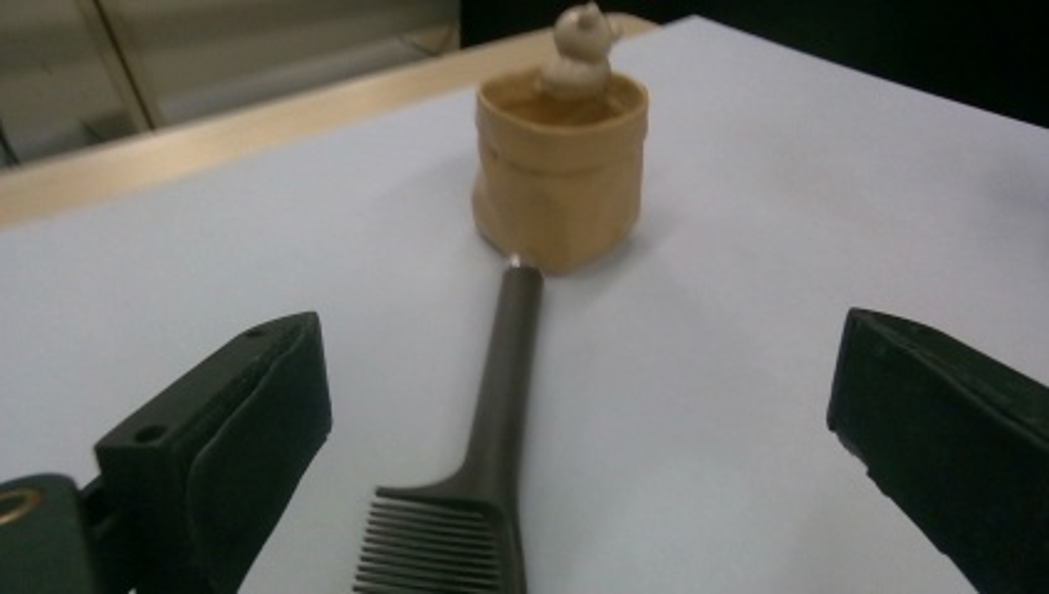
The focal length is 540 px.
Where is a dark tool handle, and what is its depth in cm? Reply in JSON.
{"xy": [493, 451], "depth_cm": 17.6}
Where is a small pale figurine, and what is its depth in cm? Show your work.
Location: (577, 73)
Edges: (557, 45), (607, 60)
Apparent size = √((607 - 557)² + (60 - 45)²) = 52 px
Physical size ≈ 2.4 cm
Distance = focal length · physical size / apparent size = 540 · 2.4 / 52 = 24.9 cm
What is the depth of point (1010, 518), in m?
0.06
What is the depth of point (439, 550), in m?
0.16
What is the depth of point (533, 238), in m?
0.24
